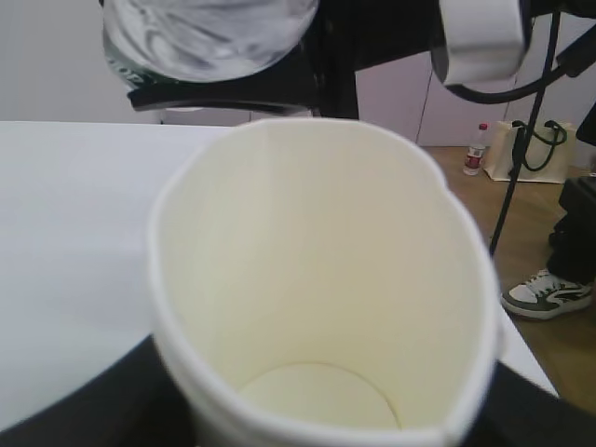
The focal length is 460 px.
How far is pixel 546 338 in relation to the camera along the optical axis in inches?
44.10

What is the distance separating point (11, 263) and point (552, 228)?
5.368 ft

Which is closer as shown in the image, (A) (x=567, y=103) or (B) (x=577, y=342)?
(B) (x=577, y=342)

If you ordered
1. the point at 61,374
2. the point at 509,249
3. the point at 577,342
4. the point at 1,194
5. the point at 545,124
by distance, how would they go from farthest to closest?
the point at 545,124, the point at 509,249, the point at 577,342, the point at 1,194, the point at 61,374

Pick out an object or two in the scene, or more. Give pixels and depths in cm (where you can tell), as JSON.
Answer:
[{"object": "bag", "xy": [536, 149], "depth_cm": 181.5}, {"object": "small bottle", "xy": [478, 149], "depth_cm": 190.0}, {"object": "cup", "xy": [317, 261]}]

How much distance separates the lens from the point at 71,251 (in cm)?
30.8

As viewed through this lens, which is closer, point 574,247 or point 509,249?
point 574,247

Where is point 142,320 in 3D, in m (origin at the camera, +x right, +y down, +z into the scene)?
(-0.088, 0.063, 0.259)

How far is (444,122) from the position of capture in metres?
2.011

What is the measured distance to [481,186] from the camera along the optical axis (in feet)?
5.888

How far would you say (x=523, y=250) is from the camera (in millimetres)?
1441

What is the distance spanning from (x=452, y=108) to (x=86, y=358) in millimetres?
1970

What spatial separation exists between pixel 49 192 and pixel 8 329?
0.151 metres

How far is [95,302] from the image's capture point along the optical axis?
0.270 meters

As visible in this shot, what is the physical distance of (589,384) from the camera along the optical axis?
1.009m

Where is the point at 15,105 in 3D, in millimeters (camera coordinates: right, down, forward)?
(-516, -187, 844)

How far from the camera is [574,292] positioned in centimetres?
116.1

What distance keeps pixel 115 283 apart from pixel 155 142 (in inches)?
8.47
